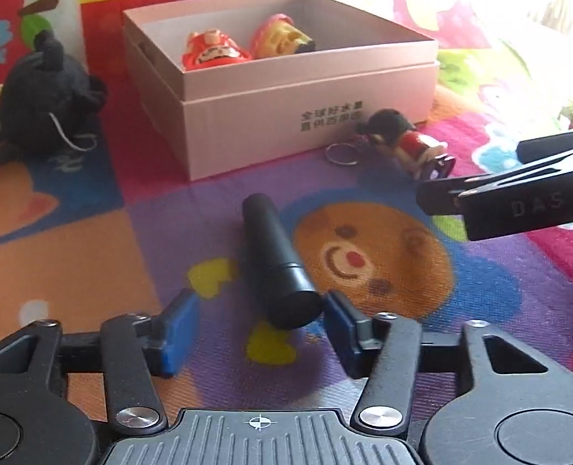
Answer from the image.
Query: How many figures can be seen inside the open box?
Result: Two figures can be seen inside the open box.
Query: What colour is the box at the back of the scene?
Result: Pale pink
Query: From where this photo was taken, how far away is the black cylinder at column 278, row 264? Answer in mm. Format: JSON
Result: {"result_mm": 161}
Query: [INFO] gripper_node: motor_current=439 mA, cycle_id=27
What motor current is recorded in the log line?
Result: The recorded motor current is 439 mA.
Query: For the point at column 362, row 165 and the play mat at column 48, row 253, which is farther from the camera? Format: JSON
Result: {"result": "point at column 362, row 165"}
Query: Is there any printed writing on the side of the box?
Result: Yes, there is printed writing on the side of the box.
